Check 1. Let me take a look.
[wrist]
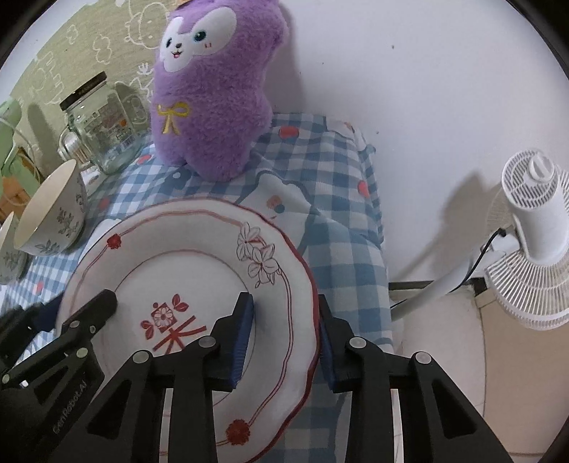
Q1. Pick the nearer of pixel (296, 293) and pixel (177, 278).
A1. pixel (296, 293)

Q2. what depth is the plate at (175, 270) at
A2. 5.5 in

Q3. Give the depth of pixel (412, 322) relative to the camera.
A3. 30.0 in

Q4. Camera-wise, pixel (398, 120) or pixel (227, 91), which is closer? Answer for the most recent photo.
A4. pixel (227, 91)

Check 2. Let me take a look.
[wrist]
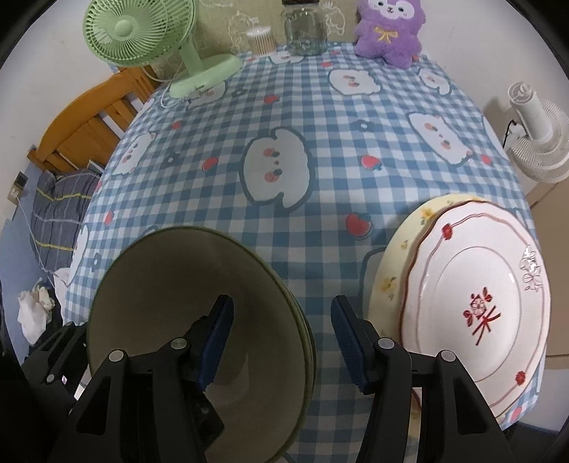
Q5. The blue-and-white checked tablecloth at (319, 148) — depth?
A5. 9.2 in

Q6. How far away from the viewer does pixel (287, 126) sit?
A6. 10.1 in

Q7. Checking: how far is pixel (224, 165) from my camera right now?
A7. 9.7 in

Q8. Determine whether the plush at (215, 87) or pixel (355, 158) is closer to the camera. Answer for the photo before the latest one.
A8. the plush at (215, 87)

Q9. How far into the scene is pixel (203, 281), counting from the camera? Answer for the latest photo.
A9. 4.7 in

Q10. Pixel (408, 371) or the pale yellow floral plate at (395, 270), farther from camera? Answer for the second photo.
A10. the pale yellow floral plate at (395, 270)

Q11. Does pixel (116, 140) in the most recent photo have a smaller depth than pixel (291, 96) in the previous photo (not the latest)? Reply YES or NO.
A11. NO

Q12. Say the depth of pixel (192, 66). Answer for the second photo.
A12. 13.4 in

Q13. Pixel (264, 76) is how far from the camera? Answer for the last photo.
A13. 12.9 in

